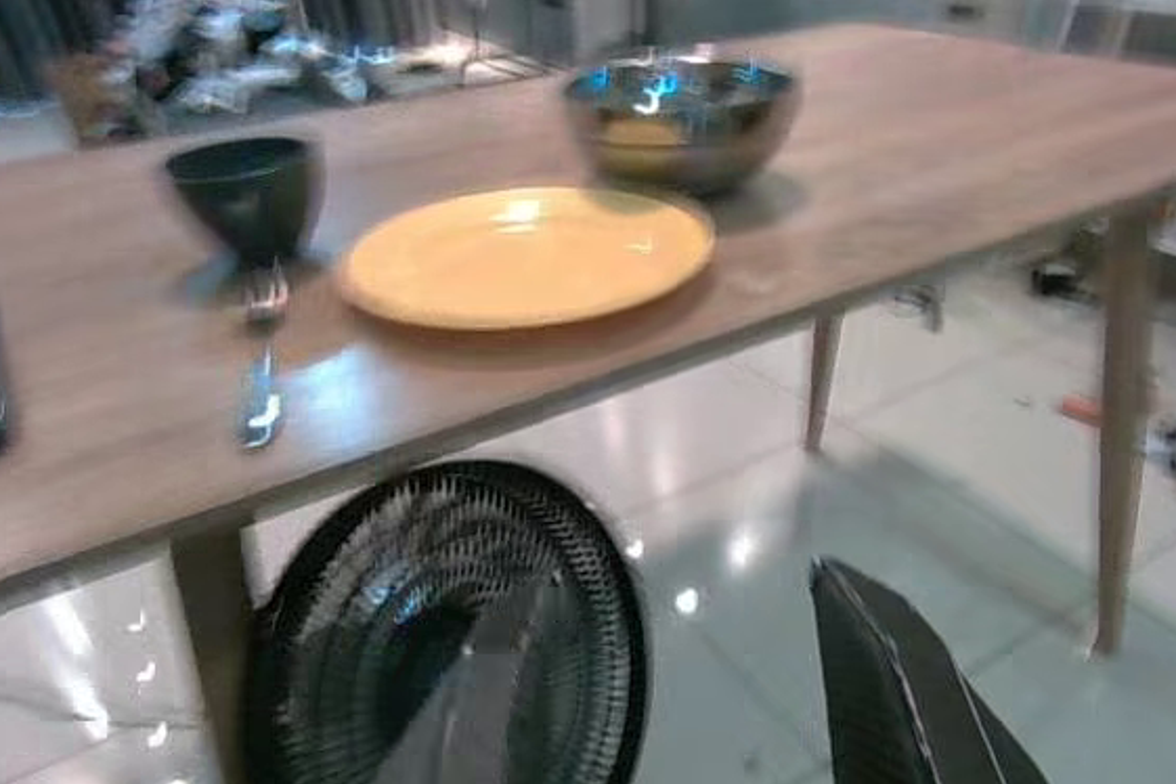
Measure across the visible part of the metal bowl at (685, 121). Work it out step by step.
Physical size ≈ 14.1 cm
Opposite edges: (565, 102), (784, 137)
Size in pixels = √((784 - 565)² + (137 - 102)²) = 222 px
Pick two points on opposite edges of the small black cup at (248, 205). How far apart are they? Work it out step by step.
Physical size ≈ 6.9 cm
Opposite edges: (194, 212), (321, 196)
Size in pixels = √((321 - 194)² + (212 - 196)²) = 128 px
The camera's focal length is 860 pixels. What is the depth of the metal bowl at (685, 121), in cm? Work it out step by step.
Distance from the camera = focal length × physical size / size in pixels = 860 × 14.1 / 222 = 54.6 cm
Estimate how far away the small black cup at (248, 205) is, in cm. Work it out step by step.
Distance from the camera = focal length × physical size / size in pixels = 860 × 6.9 / 128 = 46.4 cm
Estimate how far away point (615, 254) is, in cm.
47.1
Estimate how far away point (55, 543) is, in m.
0.304
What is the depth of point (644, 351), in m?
0.397
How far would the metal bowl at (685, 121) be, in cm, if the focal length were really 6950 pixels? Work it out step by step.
Distance from the camera = focal length × physical size / size in pixels = 6950 × 14.1 / 222 = 441.4 cm
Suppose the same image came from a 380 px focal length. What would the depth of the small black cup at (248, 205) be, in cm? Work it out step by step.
Distance from the camera = focal length × physical size / size in pixels = 380 × 6.9 / 128 = 20.5 cm
